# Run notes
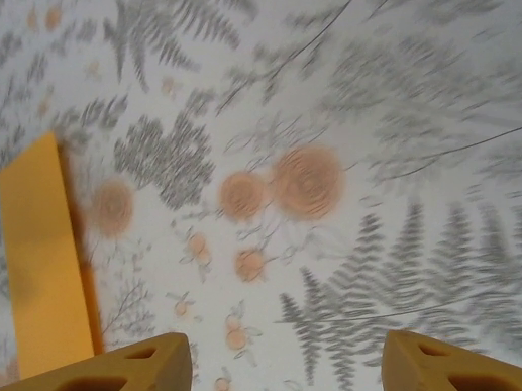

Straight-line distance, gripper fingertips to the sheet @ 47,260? ~27.3 centimeters
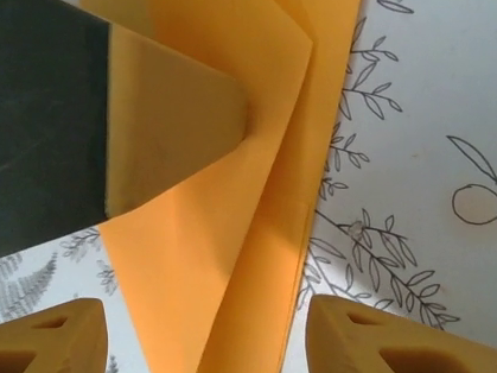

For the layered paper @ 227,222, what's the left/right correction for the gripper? right 0.6 centimeters
